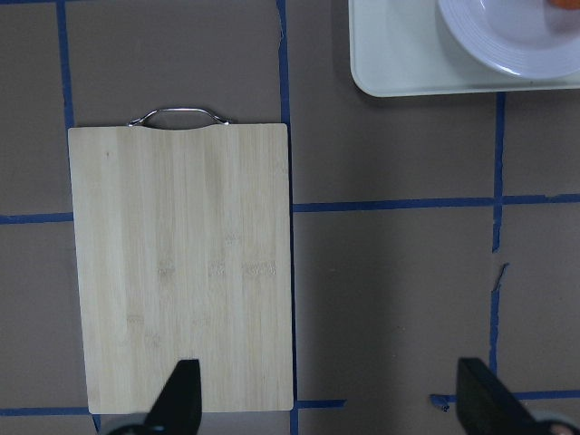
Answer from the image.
Q: Which is further off, the surface at x=518, y=421 or the surface at x=335, y=206? Format: JSON
A: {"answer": "surface at x=335, y=206"}
Q: the camera and the surface at x=139, y=83 more than 700 mm apart? Format: JSON
A: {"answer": false}
Q: What is the distance between the camera and the surface at x=9, y=241 (mm)? Format: JSON
A: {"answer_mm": 479}
Q: Depth estimate for the surface at x=426, y=381, please. Answer in mm. Format: JSON
A: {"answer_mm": 504}
Q: how far apart the surface at x=151, y=228 and the surface at x=9, y=241
Answer in mm. Format: JSON
A: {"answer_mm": 169}
